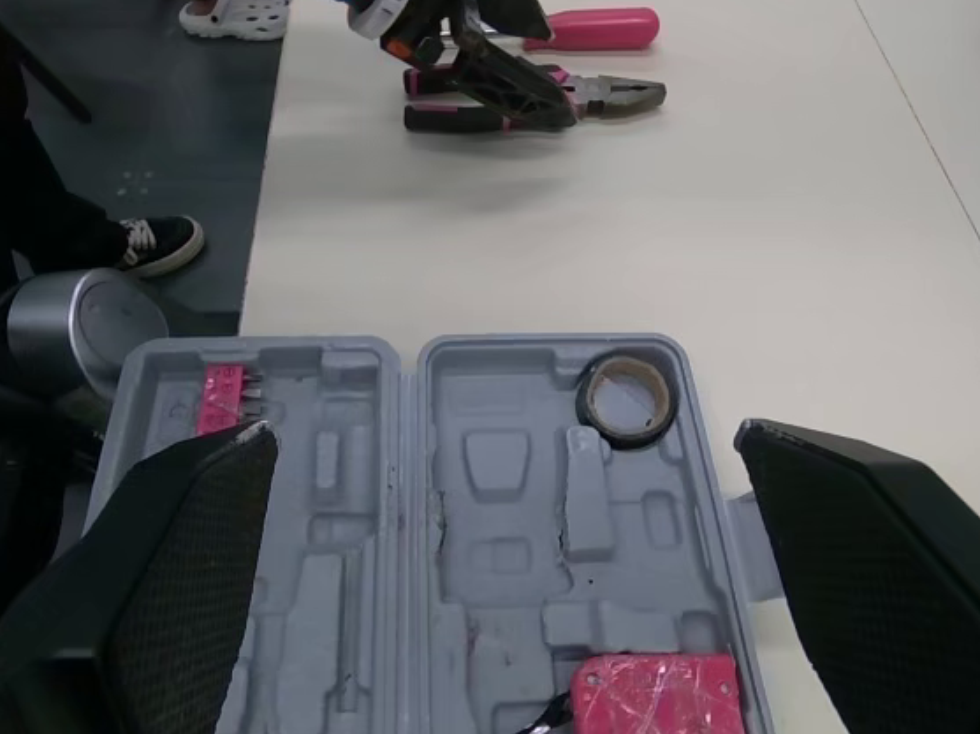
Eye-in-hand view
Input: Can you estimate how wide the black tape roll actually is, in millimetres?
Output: 43
